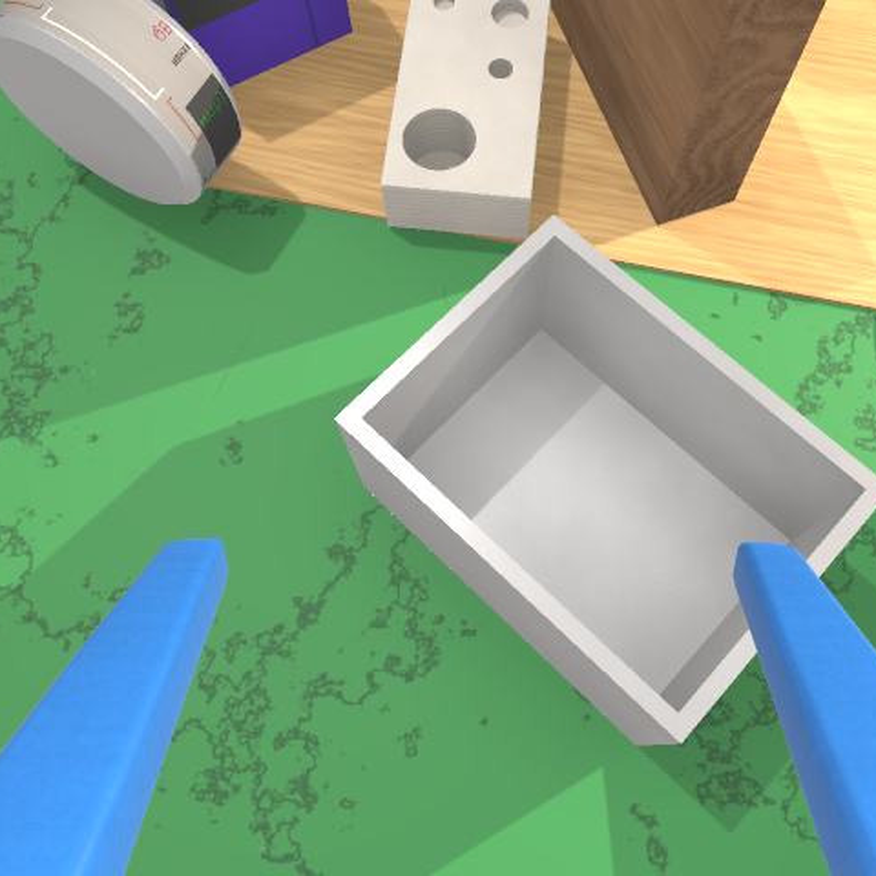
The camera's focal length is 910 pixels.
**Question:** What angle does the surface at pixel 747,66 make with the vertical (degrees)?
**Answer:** 0

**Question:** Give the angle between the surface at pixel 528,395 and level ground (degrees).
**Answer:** 0

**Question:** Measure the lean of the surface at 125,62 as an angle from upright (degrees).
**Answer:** 55

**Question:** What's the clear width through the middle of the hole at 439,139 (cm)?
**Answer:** 3

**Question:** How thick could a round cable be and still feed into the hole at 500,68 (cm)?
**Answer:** 1

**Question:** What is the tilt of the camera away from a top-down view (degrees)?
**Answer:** 19

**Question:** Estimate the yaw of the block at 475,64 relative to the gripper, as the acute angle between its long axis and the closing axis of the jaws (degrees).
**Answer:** 85

